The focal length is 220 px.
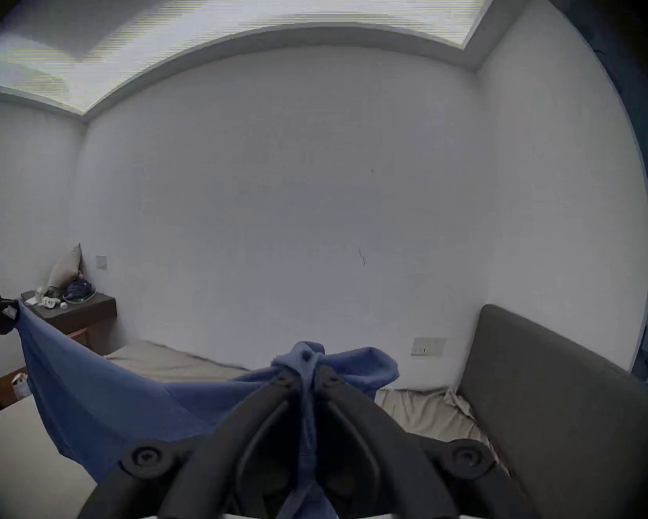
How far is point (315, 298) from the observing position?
38.73 inches

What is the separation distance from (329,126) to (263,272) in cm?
75.9

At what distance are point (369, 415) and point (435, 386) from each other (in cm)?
122.8

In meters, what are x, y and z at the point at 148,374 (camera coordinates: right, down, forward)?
(-0.864, 0.561, 0.763)

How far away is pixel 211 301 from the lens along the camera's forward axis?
1.028m

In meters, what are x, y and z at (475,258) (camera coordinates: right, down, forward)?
(0.728, -0.017, 0.912)

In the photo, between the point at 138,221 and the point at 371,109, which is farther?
the point at 138,221

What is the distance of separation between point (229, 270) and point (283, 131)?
72.5 centimetres

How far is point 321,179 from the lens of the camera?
37.55 inches

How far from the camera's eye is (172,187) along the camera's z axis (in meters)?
1.017

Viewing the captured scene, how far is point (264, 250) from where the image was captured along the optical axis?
0.991 metres

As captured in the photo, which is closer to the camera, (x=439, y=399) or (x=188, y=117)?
(x=439, y=399)

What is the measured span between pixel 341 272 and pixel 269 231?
36.9 centimetres

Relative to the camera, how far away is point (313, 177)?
956 millimetres

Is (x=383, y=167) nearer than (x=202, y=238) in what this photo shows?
Yes

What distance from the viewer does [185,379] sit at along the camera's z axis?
82.1 centimetres

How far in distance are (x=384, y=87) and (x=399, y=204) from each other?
2.084ft

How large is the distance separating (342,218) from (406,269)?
1.184 ft

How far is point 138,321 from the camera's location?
108.6 cm

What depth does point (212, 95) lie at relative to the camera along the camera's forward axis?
3.173 feet

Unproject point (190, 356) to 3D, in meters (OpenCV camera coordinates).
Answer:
(-0.758, 0.546, 1.035)
